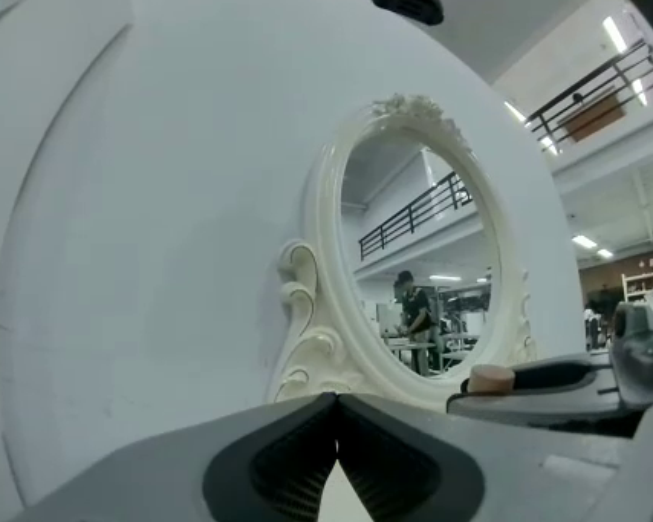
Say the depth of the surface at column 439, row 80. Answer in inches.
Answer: It's 27.3 inches away.
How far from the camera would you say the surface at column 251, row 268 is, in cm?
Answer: Roughly 34.1 centimetres.
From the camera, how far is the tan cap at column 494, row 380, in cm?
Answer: Its depth is about 11.1 centimetres.
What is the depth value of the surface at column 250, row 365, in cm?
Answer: 30.4 centimetres.
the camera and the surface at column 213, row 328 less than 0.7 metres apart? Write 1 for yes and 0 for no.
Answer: 1
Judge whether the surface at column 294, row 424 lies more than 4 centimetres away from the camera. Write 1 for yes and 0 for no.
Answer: 1
